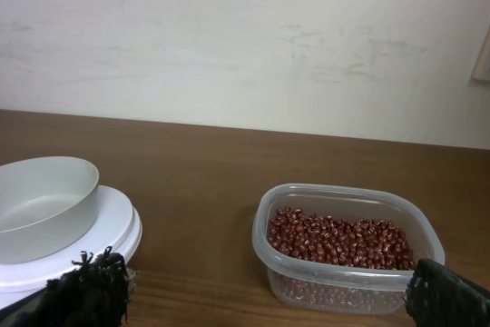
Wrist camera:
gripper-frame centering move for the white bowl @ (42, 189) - 25.0 cm to the left, 8.6 cm down.
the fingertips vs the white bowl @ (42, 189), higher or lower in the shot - Lower.
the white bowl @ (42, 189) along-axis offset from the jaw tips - 20.2 cm.
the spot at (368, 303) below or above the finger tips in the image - Below.
